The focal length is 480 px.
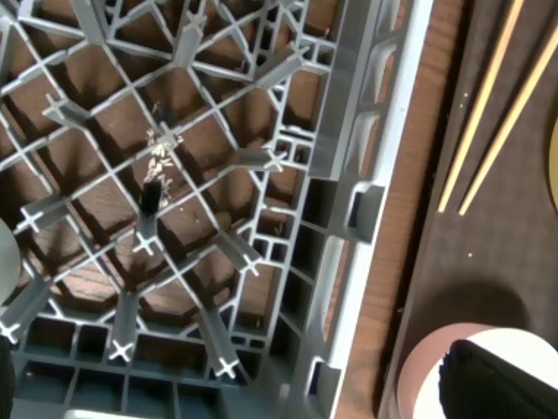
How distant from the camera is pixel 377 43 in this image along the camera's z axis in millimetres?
272

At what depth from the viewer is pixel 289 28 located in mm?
313

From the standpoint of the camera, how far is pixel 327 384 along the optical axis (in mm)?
257

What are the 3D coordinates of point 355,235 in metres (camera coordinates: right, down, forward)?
(0.038, 0.013, 0.251)

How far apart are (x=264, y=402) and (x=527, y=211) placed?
24.5 cm

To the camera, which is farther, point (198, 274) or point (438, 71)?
point (438, 71)

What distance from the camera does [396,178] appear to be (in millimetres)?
352

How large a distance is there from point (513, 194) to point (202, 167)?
0.776 ft

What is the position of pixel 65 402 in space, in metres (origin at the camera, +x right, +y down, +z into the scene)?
(-0.119, 0.107, 0.256)

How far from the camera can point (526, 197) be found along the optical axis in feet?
1.251

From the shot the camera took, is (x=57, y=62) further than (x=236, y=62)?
No

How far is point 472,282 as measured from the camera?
37.7cm

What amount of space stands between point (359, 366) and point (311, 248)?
107mm

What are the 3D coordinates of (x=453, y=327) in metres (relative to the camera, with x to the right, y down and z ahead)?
(0.127, 0.087, 0.369)

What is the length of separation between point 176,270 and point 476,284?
0.746 ft

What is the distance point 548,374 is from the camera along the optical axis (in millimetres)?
345

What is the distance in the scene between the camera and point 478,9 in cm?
35.2

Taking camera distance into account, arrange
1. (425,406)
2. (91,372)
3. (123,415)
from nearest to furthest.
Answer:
(123,415) → (91,372) → (425,406)

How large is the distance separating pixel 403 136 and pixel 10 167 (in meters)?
0.266

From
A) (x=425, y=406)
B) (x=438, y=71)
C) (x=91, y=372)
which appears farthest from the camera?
(x=438, y=71)

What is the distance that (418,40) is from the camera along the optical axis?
0.243 m

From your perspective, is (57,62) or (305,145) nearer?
(57,62)

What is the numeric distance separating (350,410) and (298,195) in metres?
0.167
